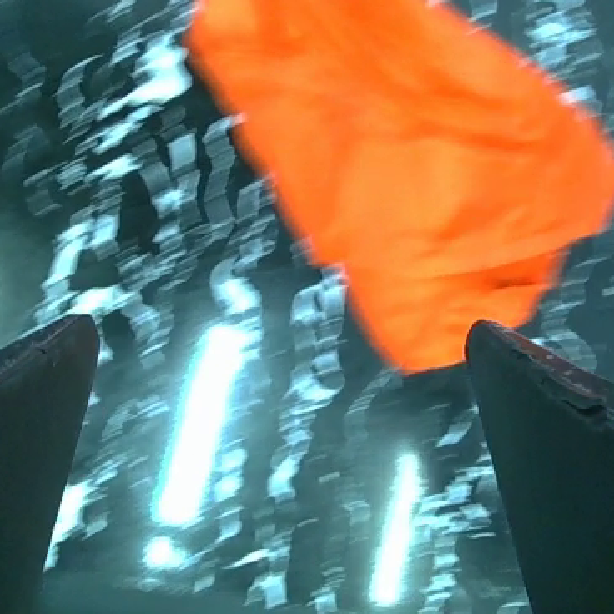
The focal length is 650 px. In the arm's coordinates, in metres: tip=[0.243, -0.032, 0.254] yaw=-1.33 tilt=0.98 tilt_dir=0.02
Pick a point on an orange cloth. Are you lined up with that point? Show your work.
Orange cloth: pixel (406, 166)
Spot straight below the gripper: (156, 318)
Gap right in the picture ≈ 0.152 m
Gap up in the picture ≈ 0.098 m
Picture right, in the arm's axes = (cos(yaw), sin(yaw)) = (cos(-1.33), sin(-1.33)) = (0.238, -0.971)
Picture up, in the arm's axes = (-sin(yaw), cos(yaw)) = (0.971, 0.238)
Move = gap right × picture right + gap up × picture up = 0.152 × (0.238, -0.971) + 0.098 × (0.971, 0.238) = (0.131, -0.124) m
Target = tip + move = (0.243, -0.032) + (0.131, -0.124) = (0.374, -0.156) m
Distance to move = √(0.131² + (-0.124)²) = 0.180 m
Lined up (within 0.02 m)? 0.180 ≥ 0.02, so no
